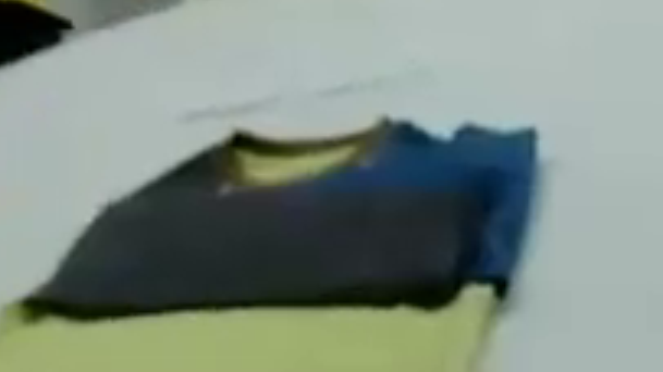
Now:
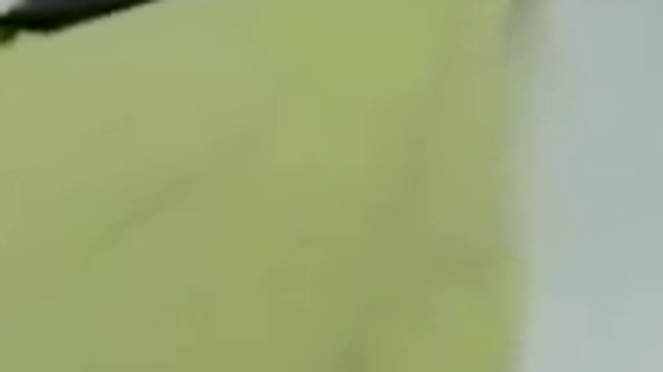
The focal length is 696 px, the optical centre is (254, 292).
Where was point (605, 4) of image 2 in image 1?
[539, 360]
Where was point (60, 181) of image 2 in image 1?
out of view
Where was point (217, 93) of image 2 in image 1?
out of view
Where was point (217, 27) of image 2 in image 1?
[231, 355]
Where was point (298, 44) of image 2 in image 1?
out of view
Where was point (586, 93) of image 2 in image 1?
out of view
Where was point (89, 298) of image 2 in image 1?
out of view
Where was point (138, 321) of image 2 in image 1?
out of view
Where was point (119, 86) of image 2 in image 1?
out of view
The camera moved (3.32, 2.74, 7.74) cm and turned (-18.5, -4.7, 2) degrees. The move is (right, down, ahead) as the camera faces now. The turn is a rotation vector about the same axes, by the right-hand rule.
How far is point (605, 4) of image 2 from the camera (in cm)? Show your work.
Same point in image 1: (539, 360)
Lens distortion: too large to triangulate
Depth by eye ~ 18.8 cm
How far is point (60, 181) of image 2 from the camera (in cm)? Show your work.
Same point in image 1: out of view, so can't triangulate
Depth by eye ~ 26.5 cm
